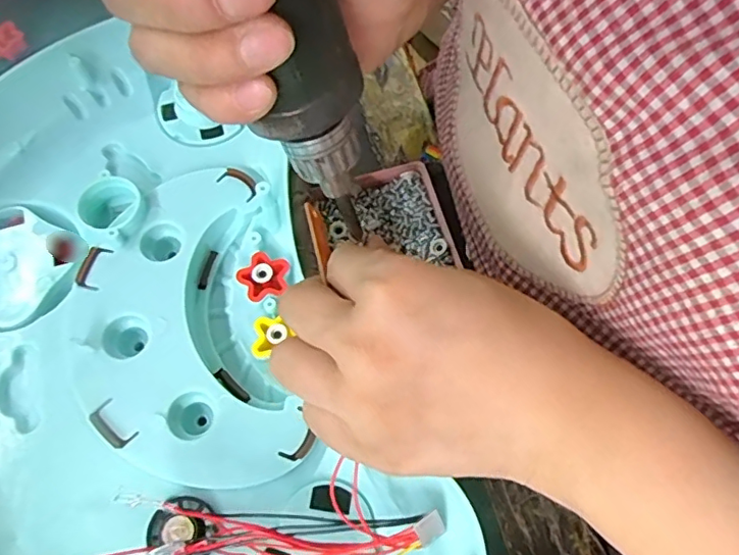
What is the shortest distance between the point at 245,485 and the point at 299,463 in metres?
0.02

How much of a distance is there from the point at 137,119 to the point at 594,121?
255 mm

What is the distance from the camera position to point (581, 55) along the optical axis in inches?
6.16

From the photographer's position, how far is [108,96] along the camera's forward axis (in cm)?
31.7

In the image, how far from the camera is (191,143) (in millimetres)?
314

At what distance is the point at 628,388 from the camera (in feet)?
0.58

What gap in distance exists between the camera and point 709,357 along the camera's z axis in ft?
0.52

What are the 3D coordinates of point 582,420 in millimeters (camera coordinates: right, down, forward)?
(66, 44, 176)

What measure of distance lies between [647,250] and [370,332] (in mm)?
84

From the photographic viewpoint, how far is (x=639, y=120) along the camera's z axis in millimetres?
150

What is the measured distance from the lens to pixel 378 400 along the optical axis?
182mm

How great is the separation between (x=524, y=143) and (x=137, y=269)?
0.19 metres

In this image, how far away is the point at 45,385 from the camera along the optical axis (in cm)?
25.9

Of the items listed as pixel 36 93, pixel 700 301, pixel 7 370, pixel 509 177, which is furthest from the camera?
pixel 36 93

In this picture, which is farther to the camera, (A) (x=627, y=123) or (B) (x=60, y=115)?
(B) (x=60, y=115)

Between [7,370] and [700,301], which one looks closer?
[700,301]

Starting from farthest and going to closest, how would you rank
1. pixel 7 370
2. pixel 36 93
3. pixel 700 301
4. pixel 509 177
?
pixel 36 93 → pixel 7 370 → pixel 509 177 → pixel 700 301

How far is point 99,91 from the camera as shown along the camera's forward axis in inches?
12.48

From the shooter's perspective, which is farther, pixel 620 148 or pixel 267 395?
pixel 267 395

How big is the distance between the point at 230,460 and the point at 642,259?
18.1cm

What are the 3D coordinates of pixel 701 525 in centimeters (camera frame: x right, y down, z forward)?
(9.5, 7.1, 16.2)

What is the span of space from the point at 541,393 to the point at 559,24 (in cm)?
11.0

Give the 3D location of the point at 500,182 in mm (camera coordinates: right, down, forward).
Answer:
(54, -39, 232)
